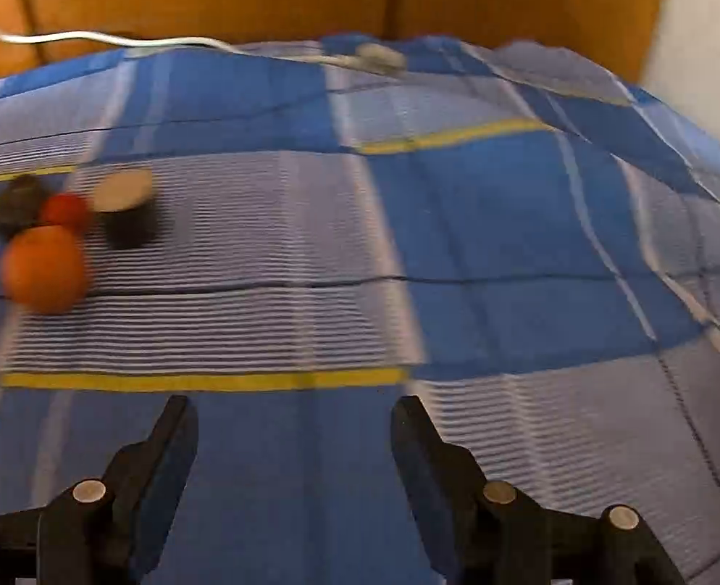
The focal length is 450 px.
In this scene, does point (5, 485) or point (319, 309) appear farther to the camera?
point (319, 309)

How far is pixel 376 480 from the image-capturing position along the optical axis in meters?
0.132

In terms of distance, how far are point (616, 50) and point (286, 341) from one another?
1.874 feet

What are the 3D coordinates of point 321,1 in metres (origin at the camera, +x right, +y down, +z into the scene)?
(-0.028, -0.288, 0.374)

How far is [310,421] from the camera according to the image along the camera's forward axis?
14.4 centimetres

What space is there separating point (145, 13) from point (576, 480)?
19.31 inches

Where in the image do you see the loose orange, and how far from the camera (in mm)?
(44, 266), 141 mm

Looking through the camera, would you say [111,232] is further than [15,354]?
Yes

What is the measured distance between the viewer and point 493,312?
186mm

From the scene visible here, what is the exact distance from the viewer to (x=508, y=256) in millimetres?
211

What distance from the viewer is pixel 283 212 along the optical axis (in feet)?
0.707

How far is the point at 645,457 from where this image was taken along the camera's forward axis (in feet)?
0.471

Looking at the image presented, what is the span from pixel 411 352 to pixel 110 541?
126 mm

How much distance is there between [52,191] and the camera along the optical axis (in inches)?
7.53

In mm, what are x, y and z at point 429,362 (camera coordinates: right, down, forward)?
(26, 26, 165)

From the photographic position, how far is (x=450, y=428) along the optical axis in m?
0.147

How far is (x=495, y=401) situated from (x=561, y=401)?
0.029 metres

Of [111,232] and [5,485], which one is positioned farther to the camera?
[111,232]
